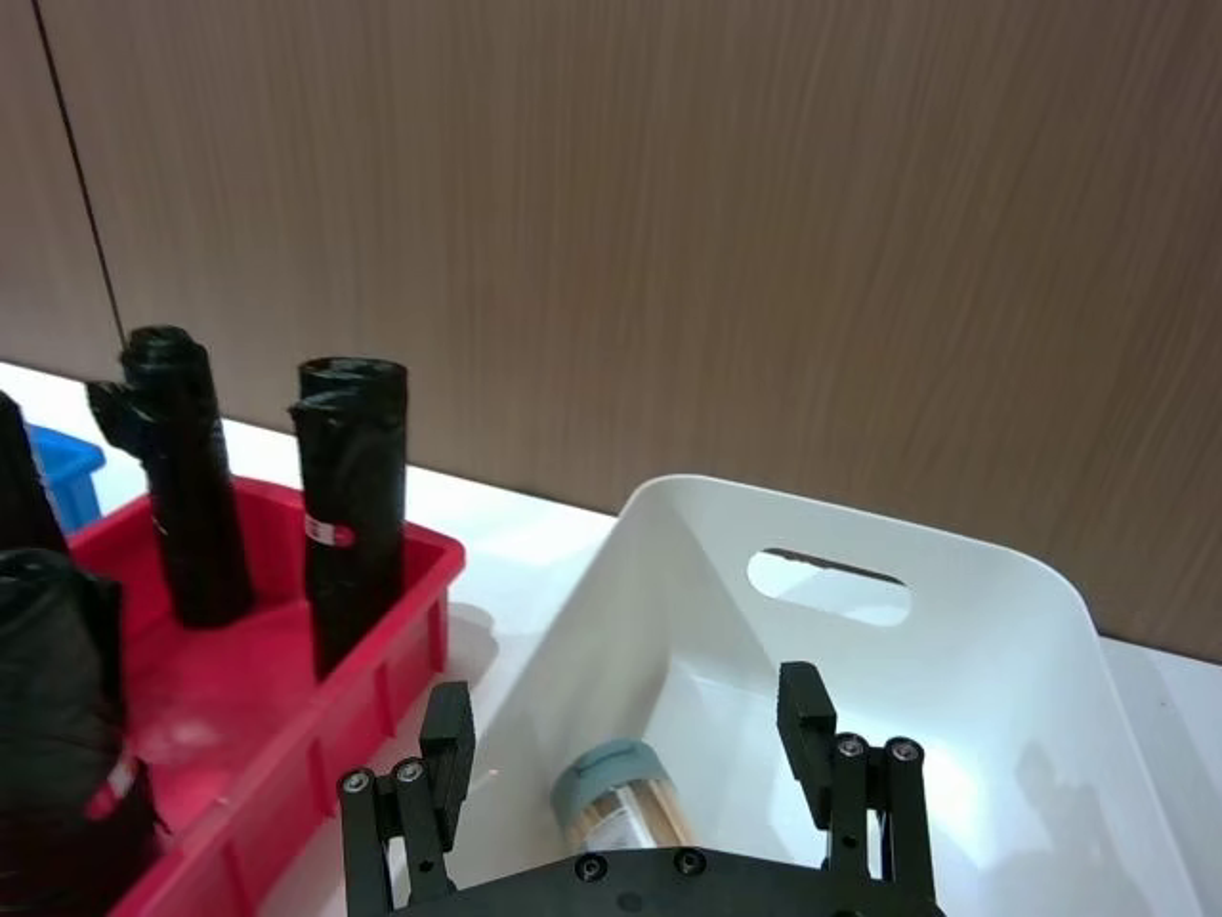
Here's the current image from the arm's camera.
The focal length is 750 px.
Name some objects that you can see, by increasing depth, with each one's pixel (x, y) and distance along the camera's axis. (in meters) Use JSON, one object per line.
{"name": "black plastic bag roll", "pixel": [77, 814], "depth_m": 0.213}
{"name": "white plastic bin", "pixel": [1041, 797], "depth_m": 0.300}
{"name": "black plastic bag roll", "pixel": [350, 419], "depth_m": 0.320}
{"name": "red plastic basket", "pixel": [245, 751], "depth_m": 0.345}
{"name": "black plastic bag roll", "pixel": [167, 413], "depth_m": 0.349}
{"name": "blue plastic basket", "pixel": [67, 463], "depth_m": 0.434}

